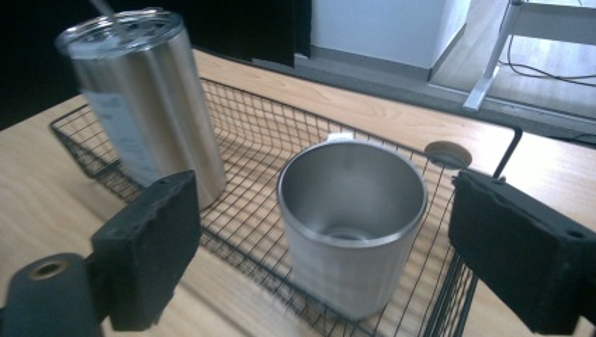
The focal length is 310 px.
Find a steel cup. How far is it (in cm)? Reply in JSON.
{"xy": [353, 222], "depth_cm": 25.5}
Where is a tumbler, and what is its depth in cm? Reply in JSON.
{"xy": [144, 90], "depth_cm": 21.1}
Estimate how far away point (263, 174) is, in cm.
33.7
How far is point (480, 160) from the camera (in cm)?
33.2
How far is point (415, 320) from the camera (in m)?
0.22
